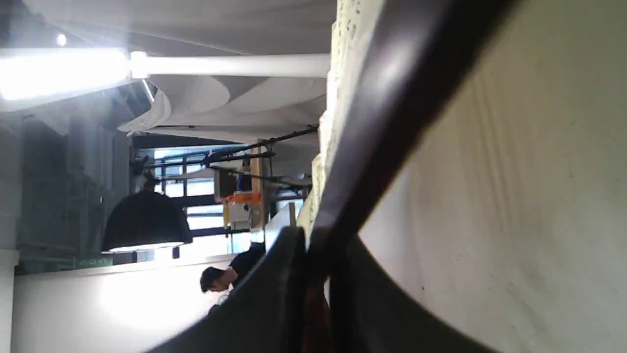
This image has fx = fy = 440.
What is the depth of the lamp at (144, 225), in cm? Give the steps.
Actual size ≈ 50.2 cm
Edge pixels: (140, 191), (147, 249)
Size in the image = √((147 - 140)² + (249 - 191)²) = 58 px
Distance from the camera = focal length × actual size / size in the image = 440 × 50.2 / 58 = 380.8 cm
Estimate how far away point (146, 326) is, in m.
3.766
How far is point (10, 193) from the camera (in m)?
4.031
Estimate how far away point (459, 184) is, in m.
0.429
